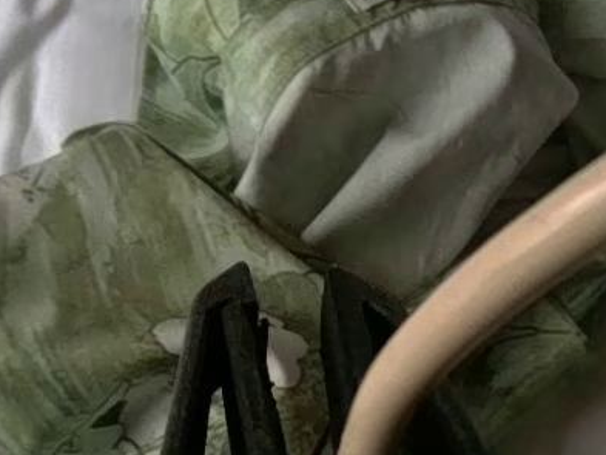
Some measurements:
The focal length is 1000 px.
In the comparison between the point at [62, 20] and the point at [389, 80], the closer to the camera is the point at [389, 80].
Looking at the point at [441, 127] and the point at [60, 88], the one further back is the point at [60, 88].
The point at [60, 88] lies at a distance from the point at [389, 80] of about 7 inches.
Along the viewing axis, the point at [40, 56] lies beyond the point at [389, 91] by 4 inches.
As the crow flies, the point at [441, 127] to the point at [62, 20] is 8 inches.
Taking depth into account, the point at [389, 91] and the point at [40, 56] are 7 inches apart.
In this image, the depth of the point at [171, 195] is roughly 14 inches.
